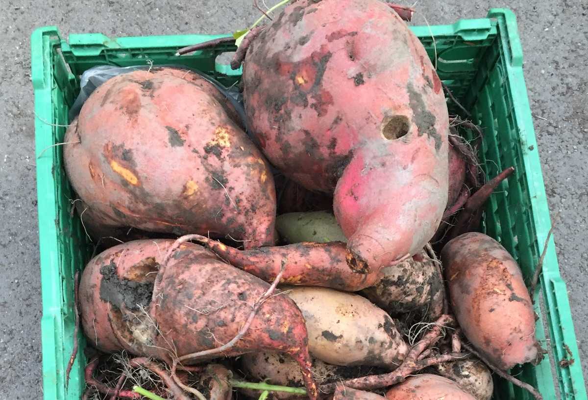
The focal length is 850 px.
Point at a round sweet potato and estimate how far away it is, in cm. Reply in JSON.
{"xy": [167, 160], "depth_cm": 67.6}
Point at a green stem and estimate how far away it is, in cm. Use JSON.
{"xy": [266, 387], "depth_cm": 66.9}
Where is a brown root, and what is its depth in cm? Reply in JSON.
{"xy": [244, 47], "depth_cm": 73.6}
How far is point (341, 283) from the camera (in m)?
0.69
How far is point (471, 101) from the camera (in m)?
0.87
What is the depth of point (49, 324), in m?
0.68
